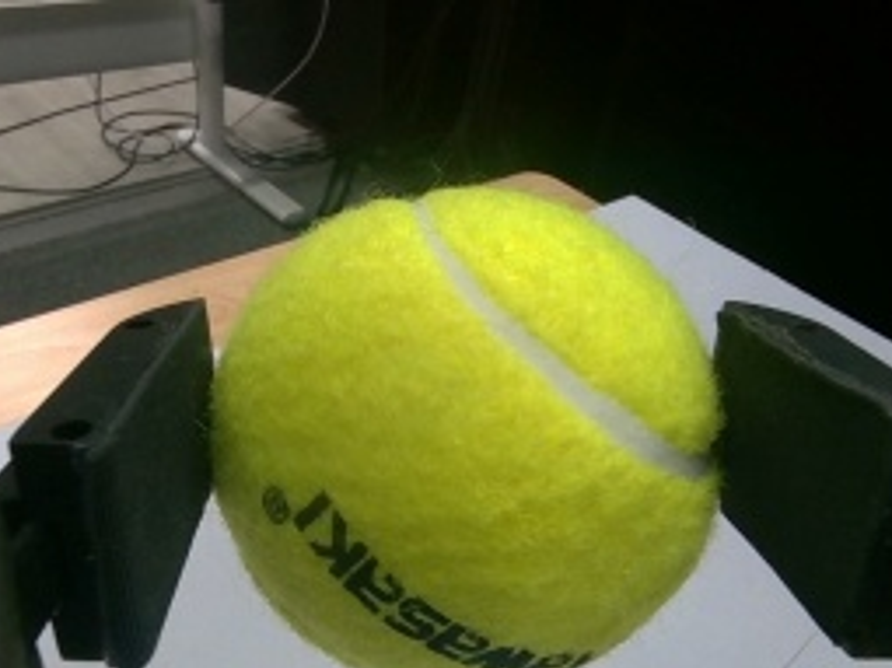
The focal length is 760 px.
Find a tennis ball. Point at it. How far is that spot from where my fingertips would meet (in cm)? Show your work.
Where the fingertips would meet: at (445, 387), depth ≈ 10.8 cm
Tennis ball: at (456, 435), depth ≈ 8.4 cm
Ahead = object depth - fingertip depth = 8.4 - 10.8 = -2.4 cm
Right of the fingertips ≈ 0.0 cm
Down from the fingertips ≈ 0.6 cm
Total distance = √(ahead² + right² + down²) = √((-2.4)² + 0.0² + 0.6²) = 2.5 cm
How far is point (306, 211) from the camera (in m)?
1.866
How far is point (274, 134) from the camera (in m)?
2.159
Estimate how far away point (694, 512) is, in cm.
9.6
